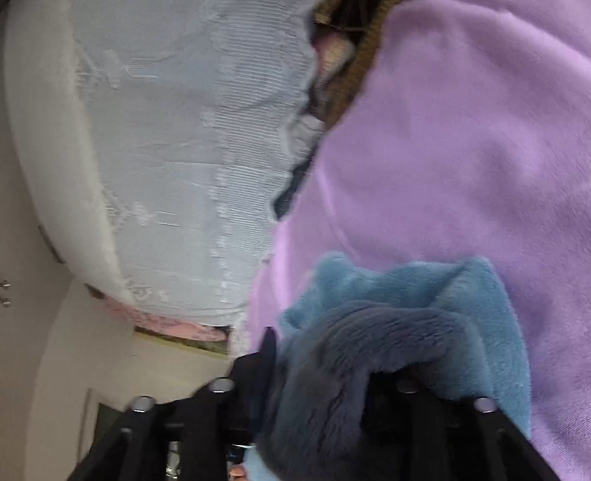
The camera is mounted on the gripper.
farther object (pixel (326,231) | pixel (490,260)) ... pixel (326,231)
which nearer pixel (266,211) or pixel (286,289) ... pixel (286,289)
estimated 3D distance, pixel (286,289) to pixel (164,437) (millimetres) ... 403
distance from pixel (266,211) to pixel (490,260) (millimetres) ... 633
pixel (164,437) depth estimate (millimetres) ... 59
